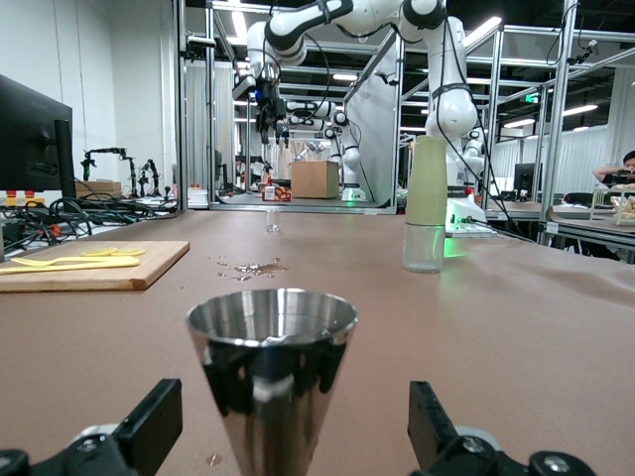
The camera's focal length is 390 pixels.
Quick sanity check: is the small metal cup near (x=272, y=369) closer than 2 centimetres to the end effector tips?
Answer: Nope.
